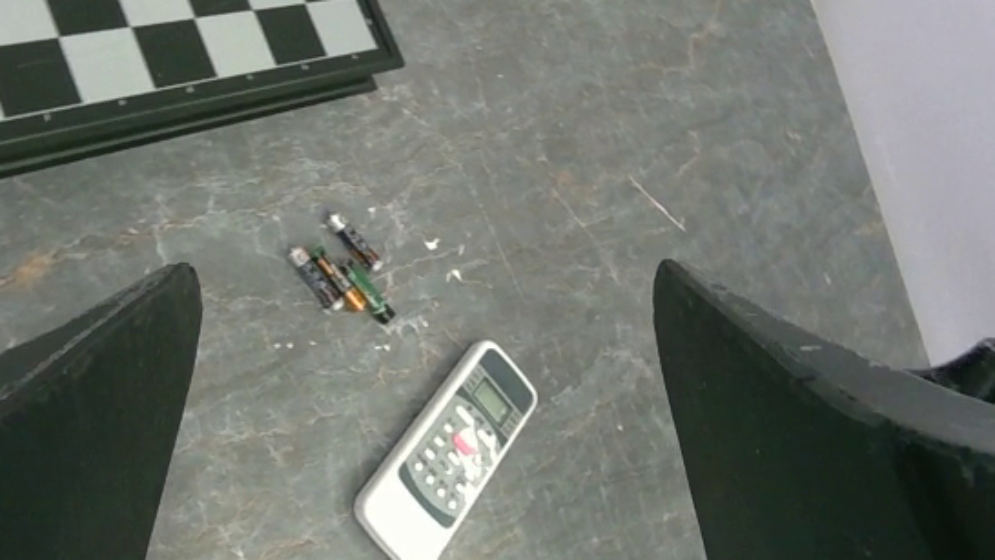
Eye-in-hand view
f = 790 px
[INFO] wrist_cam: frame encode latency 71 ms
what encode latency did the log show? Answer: The log shows an encode latency of 71 ms.
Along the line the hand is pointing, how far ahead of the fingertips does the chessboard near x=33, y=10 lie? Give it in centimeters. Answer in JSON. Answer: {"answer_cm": 21.8}
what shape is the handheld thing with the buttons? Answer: It's a long rectangle with rounded corners.
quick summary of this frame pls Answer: A white remote and a few small batteries lie on a grey marbled surface between dark gripper fingers, with part of a black-and-white checkered board at the top left and a pale surface at the right.
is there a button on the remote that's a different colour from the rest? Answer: Yes, a pinkish-red one.
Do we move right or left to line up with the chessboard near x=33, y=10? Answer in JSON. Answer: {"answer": "left"}
